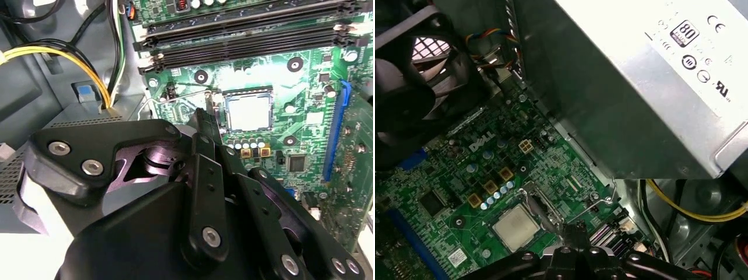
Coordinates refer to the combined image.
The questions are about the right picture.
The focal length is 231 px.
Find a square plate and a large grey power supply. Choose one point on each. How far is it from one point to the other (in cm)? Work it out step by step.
Square plate: pixel (516, 226), depth ~ 20.7 cm
Large grey power supply: pixel (637, 87), depth ~ 9.2 cm
Offset in the image plane ~ 12.1 cm
Depth offset = 20.7 - 9.2 = 11.5 cm
Total distance = sqrt(offset in the image plane**2 + depth offset**2) = sqrt(12.1**2 + 11.5**2) = 16.7 cm
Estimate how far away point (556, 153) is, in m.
0.227
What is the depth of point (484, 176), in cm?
21.8
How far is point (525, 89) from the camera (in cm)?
23.7
